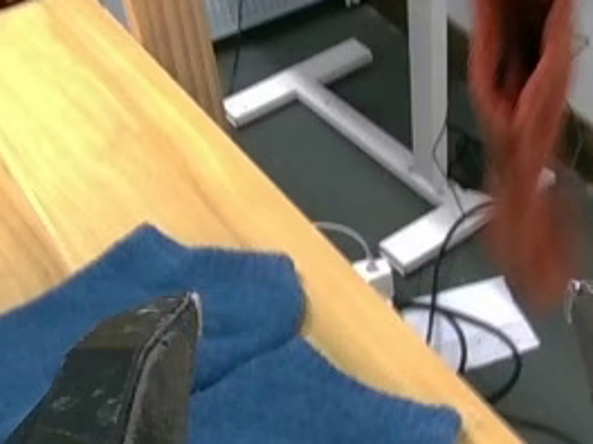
Operator: How far off is the point at <365, 422> from whoever took this picture? Give it in inches. Round it.
Robot: 13 inches
Operator: Next, the distance between the point at <416, 124> and the point at <189, 359>. Give it in inches. Round it.
Robot: 46 inches
Operator: Is the point at <187, 45> less than 10 inches away from where the picture was taken?
Robot: no
Operator: Estimate depth: the point at <416, 124>. Give it in inches. Round it.
Robot: 49 inches
